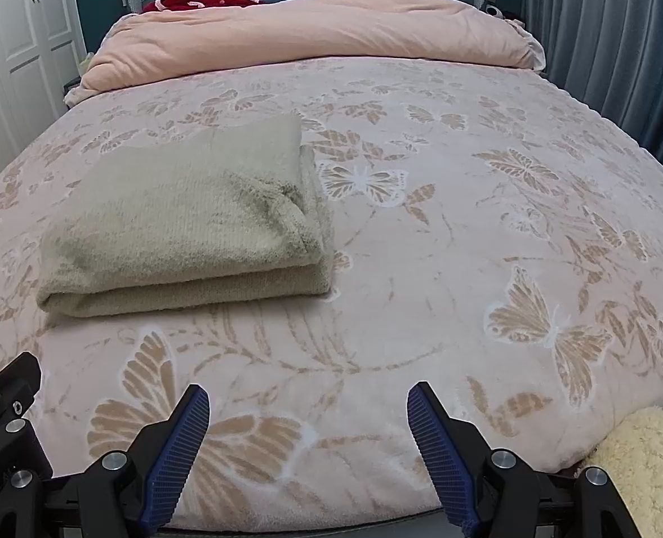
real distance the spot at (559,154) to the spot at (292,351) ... 629 millimeters
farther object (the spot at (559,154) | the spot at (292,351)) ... The spot at (559,154)
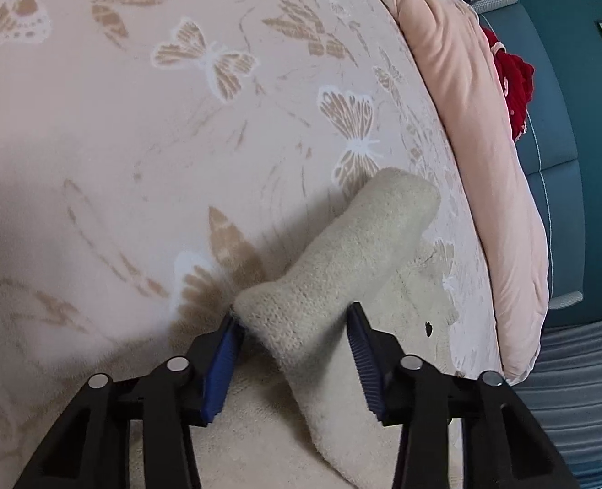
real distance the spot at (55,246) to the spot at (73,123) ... 52 millimeters
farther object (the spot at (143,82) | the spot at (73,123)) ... The spot at (143,82)
